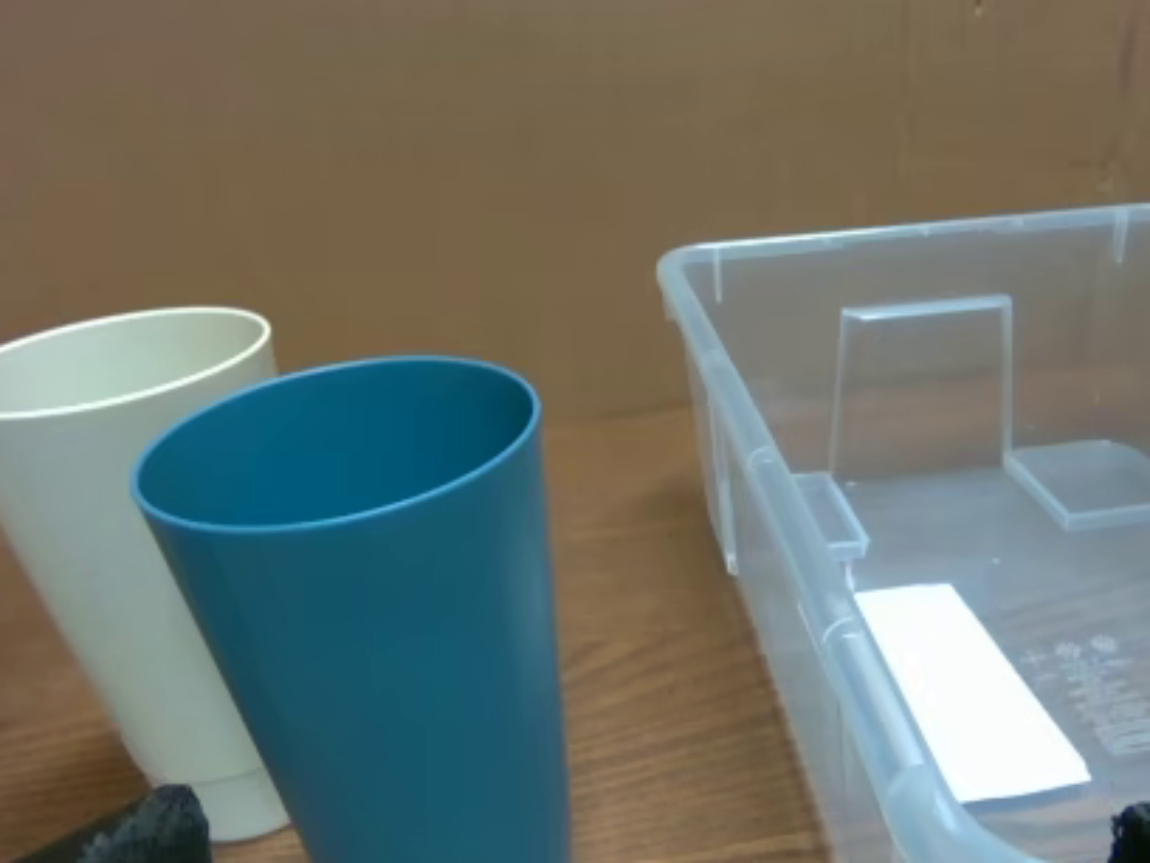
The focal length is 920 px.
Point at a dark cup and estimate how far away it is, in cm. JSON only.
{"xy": [390, 748], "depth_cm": 20.1}
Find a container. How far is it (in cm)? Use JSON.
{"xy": [1103, 607], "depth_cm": 39.9}
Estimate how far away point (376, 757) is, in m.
0.202
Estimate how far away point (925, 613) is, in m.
0.400
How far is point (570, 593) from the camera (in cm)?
43.9
